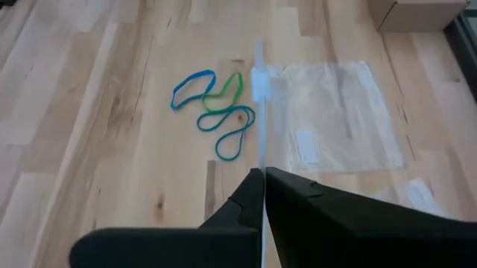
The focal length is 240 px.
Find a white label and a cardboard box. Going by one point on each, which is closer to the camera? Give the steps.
White label: pixel (303, 136), depth ~ 30.5 cm
Cardboard box: pixel (398, 15), depth ~ 35.2 cm
Comparison: 30.5 < 35.2
Closer to the camera: white label
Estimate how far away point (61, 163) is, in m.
0.291
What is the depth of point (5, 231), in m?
0.259
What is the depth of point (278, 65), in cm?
35.2
